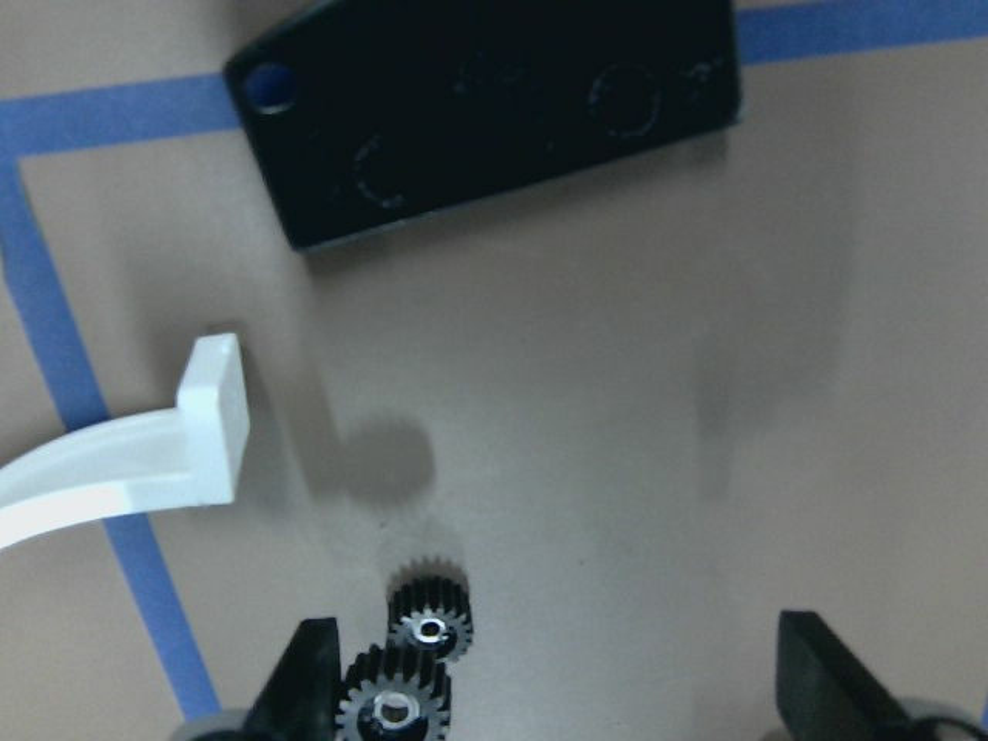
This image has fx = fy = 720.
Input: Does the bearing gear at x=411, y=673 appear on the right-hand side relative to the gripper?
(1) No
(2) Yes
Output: 1
